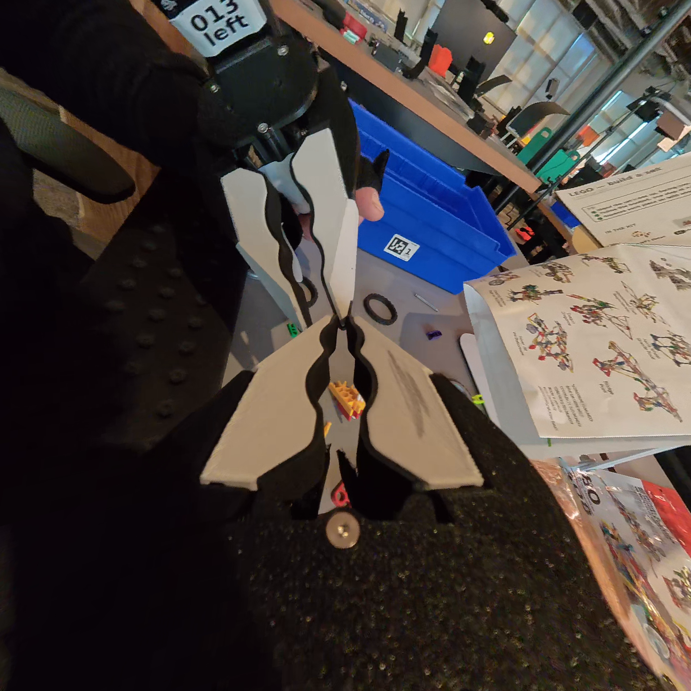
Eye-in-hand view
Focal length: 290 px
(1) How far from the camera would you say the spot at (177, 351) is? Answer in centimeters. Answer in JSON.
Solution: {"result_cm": 18.8}
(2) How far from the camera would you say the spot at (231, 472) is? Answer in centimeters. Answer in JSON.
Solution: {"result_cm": 6.5}
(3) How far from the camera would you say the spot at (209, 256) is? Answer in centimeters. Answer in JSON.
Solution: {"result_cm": 24.6}
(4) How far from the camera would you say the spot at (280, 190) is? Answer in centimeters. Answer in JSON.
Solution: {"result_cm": 18.6}
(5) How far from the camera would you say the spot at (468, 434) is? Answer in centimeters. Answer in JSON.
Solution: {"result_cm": 7.4}
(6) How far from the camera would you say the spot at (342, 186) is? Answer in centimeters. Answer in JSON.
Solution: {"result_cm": 14.6}
